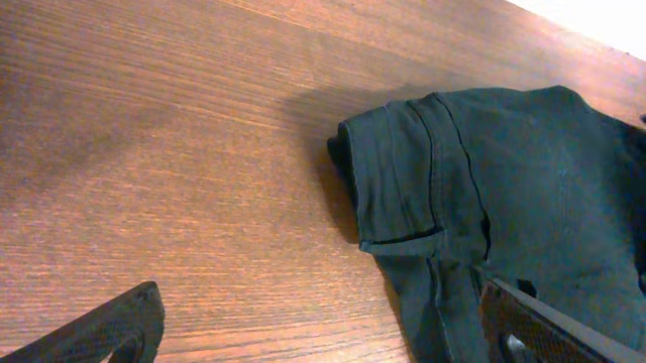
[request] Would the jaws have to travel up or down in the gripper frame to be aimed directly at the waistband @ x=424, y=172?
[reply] It's down in the gripper's frame.
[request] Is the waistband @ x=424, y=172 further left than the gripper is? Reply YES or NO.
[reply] NO
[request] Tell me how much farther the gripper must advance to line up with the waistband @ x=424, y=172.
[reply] Around 0.172m to go.
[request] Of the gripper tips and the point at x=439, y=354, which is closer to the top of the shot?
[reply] The gripper tips are nearer the top of the shot than the point at x=439, y=354.
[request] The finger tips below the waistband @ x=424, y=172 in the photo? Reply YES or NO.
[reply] YES.
